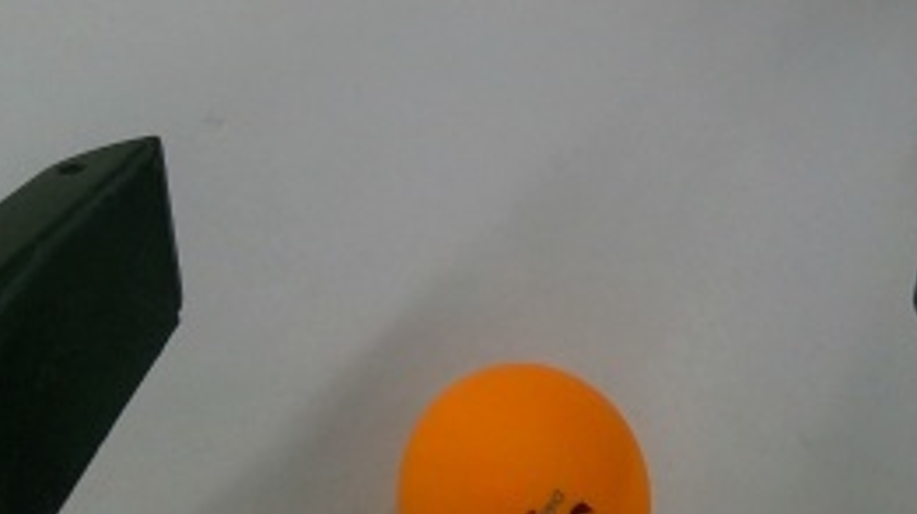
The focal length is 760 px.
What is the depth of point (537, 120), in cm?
19.4
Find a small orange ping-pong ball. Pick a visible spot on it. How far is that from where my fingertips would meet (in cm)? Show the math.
Where the fingertips would meet: pixel (533, 167), depth ≈ 11.2 cm
Small orange ping-pong ball: pixel (526, 470), depth ≈ 10.6 cm
Ahead = object depth - fingertip depth = 10.6 - 11.2 = -0.6 cm
Right of the fingertips ≈ -0.1 cm
Down from the fingertips ≈ 4.2 cm
Total distance = √(ahead² + right² + down²) = √((-0.6)² + (-0.1)² + 4.2²) = 4.2 cm
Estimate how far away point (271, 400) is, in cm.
14.4
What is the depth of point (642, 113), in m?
0.201
